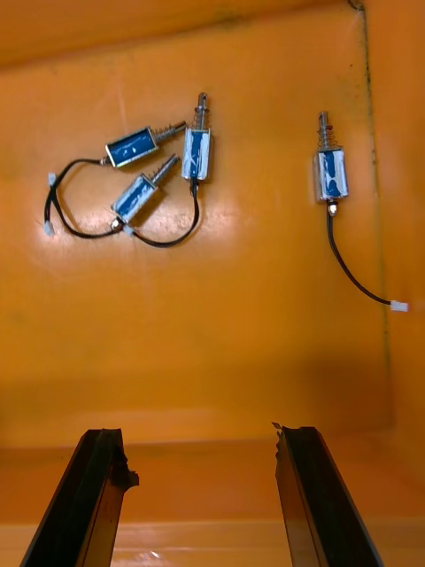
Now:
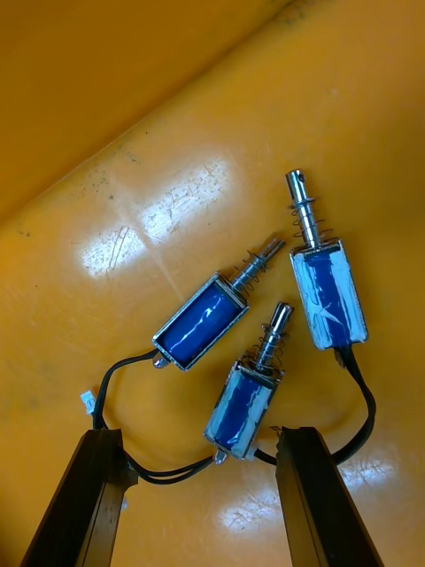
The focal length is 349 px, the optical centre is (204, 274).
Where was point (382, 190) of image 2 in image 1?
[238, 120]
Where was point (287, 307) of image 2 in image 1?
[177, 159]
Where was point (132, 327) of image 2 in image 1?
[94, 146]
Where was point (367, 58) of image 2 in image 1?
[252, 59]
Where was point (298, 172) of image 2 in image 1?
[204, 95]
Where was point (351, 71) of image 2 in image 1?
[244, 62]
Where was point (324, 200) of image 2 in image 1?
[212, 115]
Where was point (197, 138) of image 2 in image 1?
[166, 61]
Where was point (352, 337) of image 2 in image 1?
[198, 175]
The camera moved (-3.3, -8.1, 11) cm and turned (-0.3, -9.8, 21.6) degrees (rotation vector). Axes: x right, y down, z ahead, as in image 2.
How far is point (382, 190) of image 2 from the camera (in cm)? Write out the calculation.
Same point in image 1: (238, 120)
Lens distortion: small
With the camera's turn undone = (238, 120) rotated by (0.3, 9.8, -21.6) degrees = (237, 102)
Parallax in x = 237 - 382 = -145 px
Pixels from centre = 237 - 204 = 33 px
Depth = (focal length * move right - pixels from centre * move ahead) / parallax = (349 * (-3.3) - 33 * 11) / (-145) = (-1151.7 - 363) / (-145) = -1514.7 / (-145) = 10.4 cm
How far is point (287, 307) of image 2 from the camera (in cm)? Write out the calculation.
Same point in image 1: (177, 159)
Lens distortion: small
With the camera's turn undone = (177, 159) rotated by (0.3, 9.8, -21.6) degrees = (195, 165)
Parallax in y = 165 - 307 = -142 px
Pixels from centre = 165 - 274 = -109 px
Depth = (focal length * move down - pixels from centre * move ahead) / parallax = (349 * (-8.1) - (-109) * 11) / (-142) = (-2826.9 - (-1199)) / (-142) = -1627.9 / (-142) = 11.5 cm
